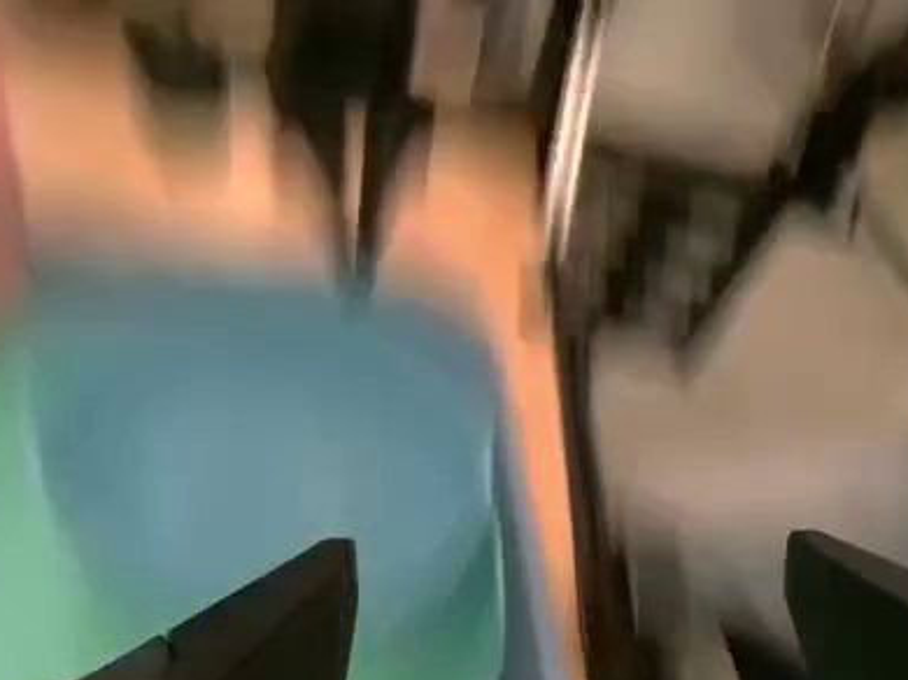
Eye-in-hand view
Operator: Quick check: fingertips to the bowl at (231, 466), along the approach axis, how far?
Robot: 0.174 m.
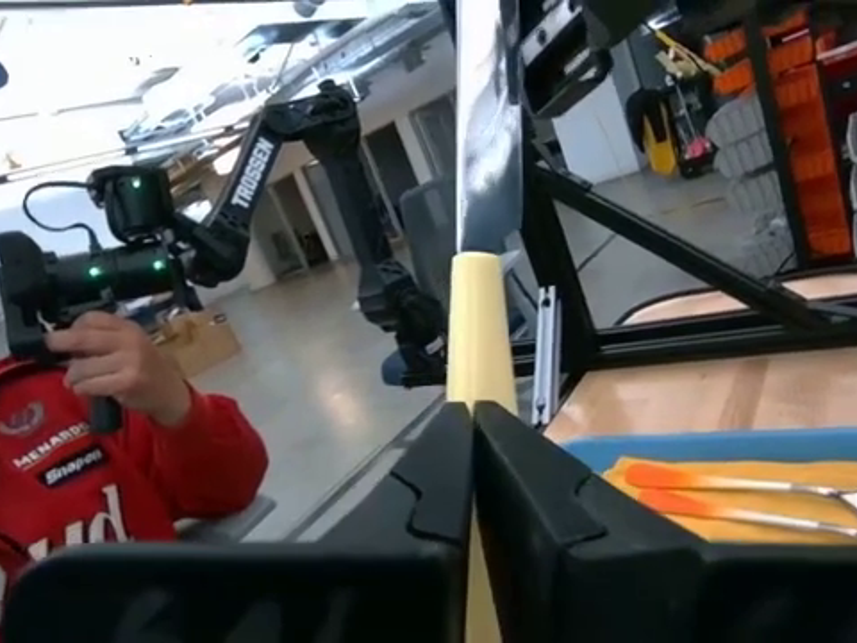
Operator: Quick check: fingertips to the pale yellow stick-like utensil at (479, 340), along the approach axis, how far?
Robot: 0.007 m.
